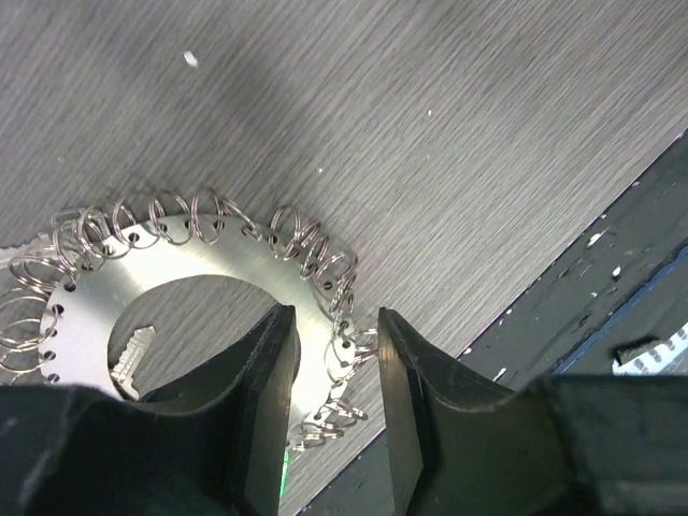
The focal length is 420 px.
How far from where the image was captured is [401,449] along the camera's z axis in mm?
88

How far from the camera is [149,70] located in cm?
15.1

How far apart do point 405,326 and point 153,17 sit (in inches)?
5.34

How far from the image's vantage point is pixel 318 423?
22.9 cm

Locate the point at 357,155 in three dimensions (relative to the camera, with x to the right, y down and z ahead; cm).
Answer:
(0.5, -4.5, 17.9)

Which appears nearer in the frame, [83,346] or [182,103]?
[182,103]

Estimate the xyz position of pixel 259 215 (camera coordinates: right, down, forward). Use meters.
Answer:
(-0.036, -0.019, 0.180)

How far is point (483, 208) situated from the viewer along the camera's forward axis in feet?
0.660

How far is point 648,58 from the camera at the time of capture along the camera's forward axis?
190mm

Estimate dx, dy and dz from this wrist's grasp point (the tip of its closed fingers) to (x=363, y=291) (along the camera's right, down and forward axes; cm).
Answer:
(1.2, -0.3, 5.5)

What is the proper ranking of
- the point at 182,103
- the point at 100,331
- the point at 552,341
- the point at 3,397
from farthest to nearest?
1. the point at 552,341
2. the point at 100,331
3. the point at 182,103
4. the point at 3,397

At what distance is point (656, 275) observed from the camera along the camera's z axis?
24.0cm

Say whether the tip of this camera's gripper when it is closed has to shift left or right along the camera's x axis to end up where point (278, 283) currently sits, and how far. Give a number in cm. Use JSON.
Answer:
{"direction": "left", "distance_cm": 2.7}

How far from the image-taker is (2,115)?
14.7 cm

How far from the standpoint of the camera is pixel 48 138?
0.501 feet

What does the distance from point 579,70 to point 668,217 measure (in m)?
0.103

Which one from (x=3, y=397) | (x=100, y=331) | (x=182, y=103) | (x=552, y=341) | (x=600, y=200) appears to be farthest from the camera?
(x=552, y=341)

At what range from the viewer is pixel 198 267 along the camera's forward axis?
7.18 inches

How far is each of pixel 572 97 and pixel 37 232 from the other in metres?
0.234

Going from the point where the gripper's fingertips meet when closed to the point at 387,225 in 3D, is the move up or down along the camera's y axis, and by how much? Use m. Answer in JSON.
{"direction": "up", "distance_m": 0.034}

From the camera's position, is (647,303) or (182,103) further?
(647,303)

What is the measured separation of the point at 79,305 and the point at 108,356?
0.028 m

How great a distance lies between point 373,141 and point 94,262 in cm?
12.6

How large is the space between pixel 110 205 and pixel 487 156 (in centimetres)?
16.2

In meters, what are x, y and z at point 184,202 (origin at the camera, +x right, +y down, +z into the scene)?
(-0.065, -0.024, 0.171)

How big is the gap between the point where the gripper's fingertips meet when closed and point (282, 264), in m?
0.051

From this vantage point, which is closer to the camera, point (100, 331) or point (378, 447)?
point (100, 331)
